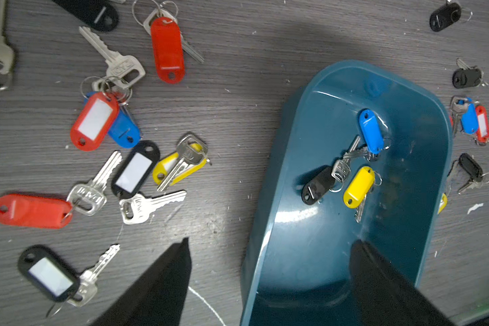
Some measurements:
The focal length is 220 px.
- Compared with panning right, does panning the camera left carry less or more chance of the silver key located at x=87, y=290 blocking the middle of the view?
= more
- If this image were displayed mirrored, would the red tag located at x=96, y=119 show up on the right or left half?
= right
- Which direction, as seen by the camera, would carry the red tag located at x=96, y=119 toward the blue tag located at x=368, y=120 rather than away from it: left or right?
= right
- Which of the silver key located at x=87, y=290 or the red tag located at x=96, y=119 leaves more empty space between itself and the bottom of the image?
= the red tag
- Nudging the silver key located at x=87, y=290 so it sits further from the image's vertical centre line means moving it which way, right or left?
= left
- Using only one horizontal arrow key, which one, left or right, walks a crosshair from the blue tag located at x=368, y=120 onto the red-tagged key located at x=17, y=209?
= left
